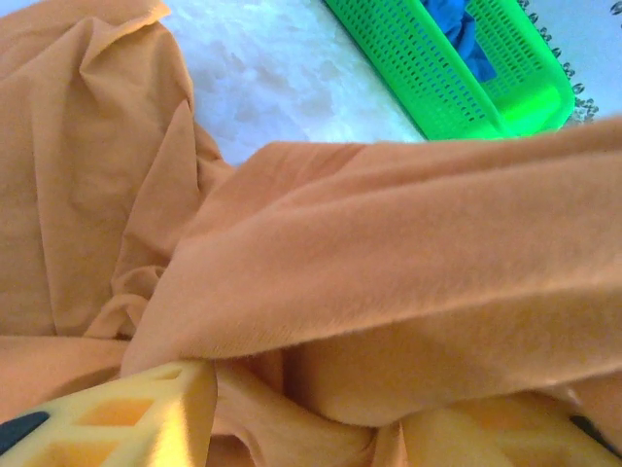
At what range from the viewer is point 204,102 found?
328mm

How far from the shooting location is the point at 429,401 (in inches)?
2.83

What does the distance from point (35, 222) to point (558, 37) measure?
0.649m

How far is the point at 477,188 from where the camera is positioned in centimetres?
6.6

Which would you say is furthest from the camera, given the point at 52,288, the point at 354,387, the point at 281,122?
the point at 281,122

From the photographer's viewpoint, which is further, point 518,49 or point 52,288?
point 518,49

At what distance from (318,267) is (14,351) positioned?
19.7cm

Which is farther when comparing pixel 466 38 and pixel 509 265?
pixel 466 38

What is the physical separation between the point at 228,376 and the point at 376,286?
4.7 cm

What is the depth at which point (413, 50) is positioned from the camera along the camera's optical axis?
408mm

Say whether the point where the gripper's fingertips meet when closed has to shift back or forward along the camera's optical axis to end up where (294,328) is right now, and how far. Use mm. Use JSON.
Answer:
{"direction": "back", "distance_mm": 23}

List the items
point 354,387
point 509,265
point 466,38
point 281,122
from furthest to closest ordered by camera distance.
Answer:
point 466,38
point 281,122
point 354,387
point 509,265

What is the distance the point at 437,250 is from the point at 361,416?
0.042 metres

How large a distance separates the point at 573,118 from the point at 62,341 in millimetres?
654

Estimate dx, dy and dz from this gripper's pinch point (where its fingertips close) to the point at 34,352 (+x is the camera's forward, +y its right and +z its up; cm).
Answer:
(10.1, -14.0, -2.6)

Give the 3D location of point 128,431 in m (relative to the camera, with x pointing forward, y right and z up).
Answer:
(0.060, -0.028, -0.031)

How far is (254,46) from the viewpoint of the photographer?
0.382 metres

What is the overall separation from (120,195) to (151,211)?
22 mm

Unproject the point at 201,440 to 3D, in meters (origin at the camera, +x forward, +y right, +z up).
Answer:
(0.084, -0.023, -0.045)

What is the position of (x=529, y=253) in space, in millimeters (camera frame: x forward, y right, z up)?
(58, 34, -3)

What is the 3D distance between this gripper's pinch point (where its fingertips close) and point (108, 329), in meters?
0.164

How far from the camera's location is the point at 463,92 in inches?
15.33

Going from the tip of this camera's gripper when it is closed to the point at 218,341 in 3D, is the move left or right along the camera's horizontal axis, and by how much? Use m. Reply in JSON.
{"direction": "left", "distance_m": 0.019}

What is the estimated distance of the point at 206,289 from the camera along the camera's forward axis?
0.312 feet

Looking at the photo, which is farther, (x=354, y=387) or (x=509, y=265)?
(x=354, y=387)

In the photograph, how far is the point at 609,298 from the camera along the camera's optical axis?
0.054 m

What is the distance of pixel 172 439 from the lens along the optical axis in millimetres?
66
